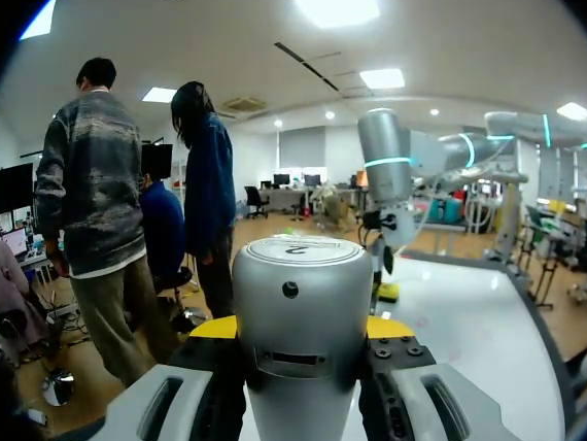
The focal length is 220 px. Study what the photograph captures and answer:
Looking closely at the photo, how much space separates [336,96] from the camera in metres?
3.57

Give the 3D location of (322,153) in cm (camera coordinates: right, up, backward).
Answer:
(72.4, 169.9, -527.3)

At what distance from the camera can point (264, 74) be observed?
2.69 metres

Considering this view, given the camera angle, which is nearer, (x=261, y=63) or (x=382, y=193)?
(x=382, y=193)

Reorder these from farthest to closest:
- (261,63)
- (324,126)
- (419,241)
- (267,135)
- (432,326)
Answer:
(267,135)
(324,126)
(419,241)
(261,63)
(432,326)

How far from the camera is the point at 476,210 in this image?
11.398 feet

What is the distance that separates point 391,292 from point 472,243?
12.327ft

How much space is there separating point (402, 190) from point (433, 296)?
29.3cm

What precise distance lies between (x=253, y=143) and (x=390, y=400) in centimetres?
596.7

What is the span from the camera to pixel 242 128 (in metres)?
5.20

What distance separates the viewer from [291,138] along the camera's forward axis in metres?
5.53

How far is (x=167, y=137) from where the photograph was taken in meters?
4.13

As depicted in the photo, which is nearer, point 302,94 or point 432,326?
point 432,326

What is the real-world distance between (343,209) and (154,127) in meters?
4.88

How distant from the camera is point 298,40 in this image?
5.982ft

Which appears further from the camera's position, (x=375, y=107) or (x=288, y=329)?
(x=375, y=107)

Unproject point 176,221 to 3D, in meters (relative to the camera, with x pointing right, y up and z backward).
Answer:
(-0.762, -0.001, -1.278)

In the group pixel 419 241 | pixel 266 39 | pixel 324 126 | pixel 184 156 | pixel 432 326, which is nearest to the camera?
pixel 432 326

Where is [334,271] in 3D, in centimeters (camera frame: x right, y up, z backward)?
(1.2, -1.6, -6.4)

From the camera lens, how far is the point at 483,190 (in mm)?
3284

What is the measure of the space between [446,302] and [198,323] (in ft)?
5.41

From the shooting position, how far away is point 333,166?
5225mm

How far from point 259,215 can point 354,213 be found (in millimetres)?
2741
